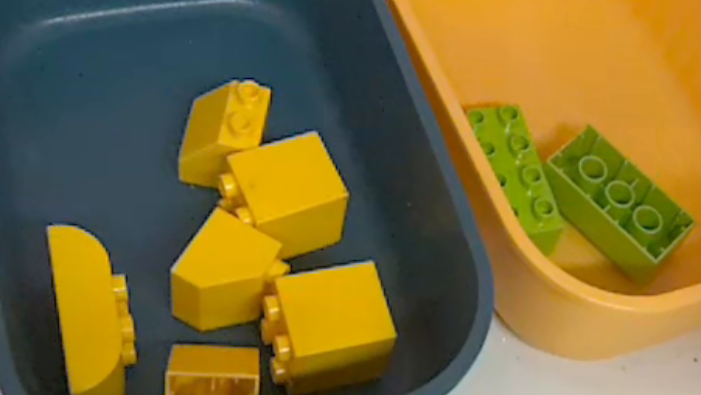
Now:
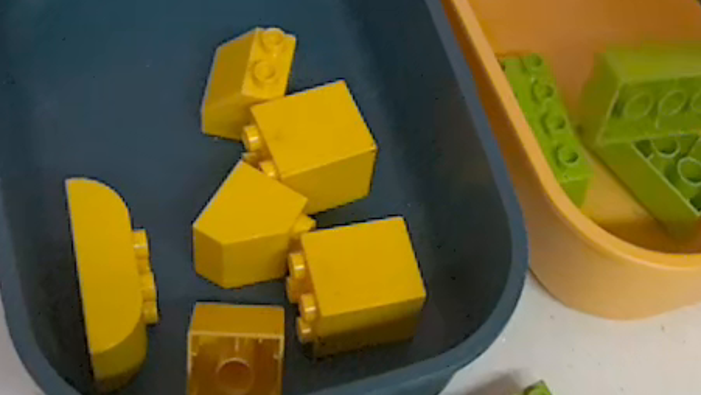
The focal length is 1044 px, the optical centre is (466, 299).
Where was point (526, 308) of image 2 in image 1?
[491, 348]
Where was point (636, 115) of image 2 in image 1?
[593, 166]
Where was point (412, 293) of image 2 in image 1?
[382, 334]
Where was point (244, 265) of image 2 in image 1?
[220, 308]
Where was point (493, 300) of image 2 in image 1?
[460, 341]
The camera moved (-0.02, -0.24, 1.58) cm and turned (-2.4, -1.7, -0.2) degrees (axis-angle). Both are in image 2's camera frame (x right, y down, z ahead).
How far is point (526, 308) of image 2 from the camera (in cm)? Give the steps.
Same point in image 1: (491, 348)
Lens distortion: small
With the camera's turn undone = (491, 348) rotated by (2.4, 1.7, 0.2) degrees = (522, 304)
Shift in x = 522 - 526 = -4 px, too small to triangulate
Depth by eye ≈ 41.5 cm
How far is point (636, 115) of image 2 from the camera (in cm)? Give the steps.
Same point in image 1: (593, 166)
Lens distortion: small, but non-square pixels can throw off triangulation
Depth by eye ≈ 41.9 cm
